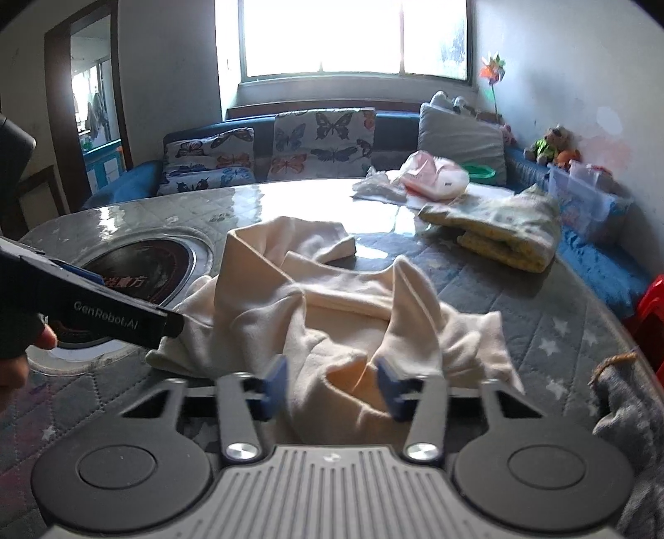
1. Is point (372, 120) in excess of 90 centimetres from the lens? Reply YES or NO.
YES
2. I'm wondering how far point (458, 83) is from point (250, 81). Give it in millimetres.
approximately 1795 millimetres
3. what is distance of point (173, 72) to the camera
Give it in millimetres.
approximately 1476 millimetres
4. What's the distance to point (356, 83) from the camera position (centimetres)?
approximately 211.0 centimetres
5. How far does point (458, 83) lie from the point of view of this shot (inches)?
approximately 83.3 inches
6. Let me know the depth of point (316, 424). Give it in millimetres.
approximately 134 millimetres
